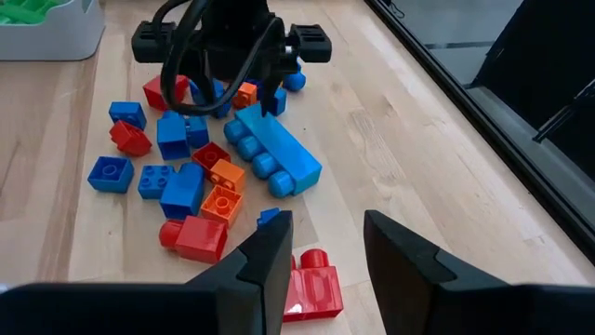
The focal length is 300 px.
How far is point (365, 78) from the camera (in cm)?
50.8
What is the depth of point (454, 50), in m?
2.300
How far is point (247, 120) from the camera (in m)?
0.375
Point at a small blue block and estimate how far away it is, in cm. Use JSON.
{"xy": [126, 112], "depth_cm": 35.6}
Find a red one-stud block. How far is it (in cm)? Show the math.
Pixel: (195, 236)
Edge pixels: (188, 258), (196, 217)
Size in pixels = √((196 - 188)² + (258 - 217)²) = 42 px
Physical size ≈ 3.9 cm
Depth = focal length · physical size / size in pixels = 300 · 3.9 / 42 = 27.9 cm
